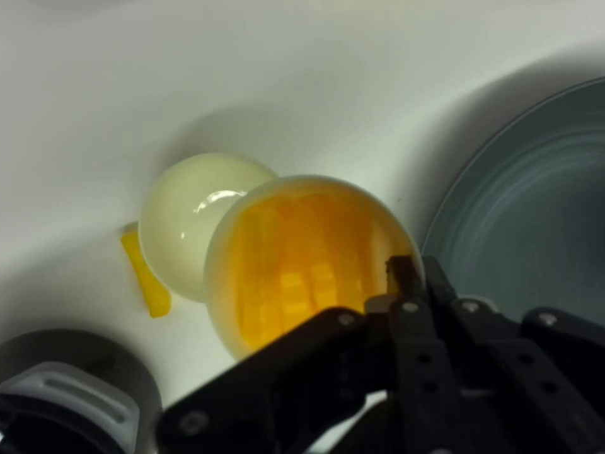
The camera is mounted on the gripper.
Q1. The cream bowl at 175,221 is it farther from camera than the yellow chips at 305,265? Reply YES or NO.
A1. YES

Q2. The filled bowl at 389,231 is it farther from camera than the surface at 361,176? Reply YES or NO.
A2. NO

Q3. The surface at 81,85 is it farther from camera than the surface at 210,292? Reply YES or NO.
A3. YES

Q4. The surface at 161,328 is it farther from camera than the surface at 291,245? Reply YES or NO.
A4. YES

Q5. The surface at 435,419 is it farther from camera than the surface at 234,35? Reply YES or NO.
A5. NO

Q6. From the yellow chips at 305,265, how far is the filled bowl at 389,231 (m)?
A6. Approximately 0.033 m

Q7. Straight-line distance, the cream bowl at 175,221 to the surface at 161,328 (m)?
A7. Approximately 0.078 m

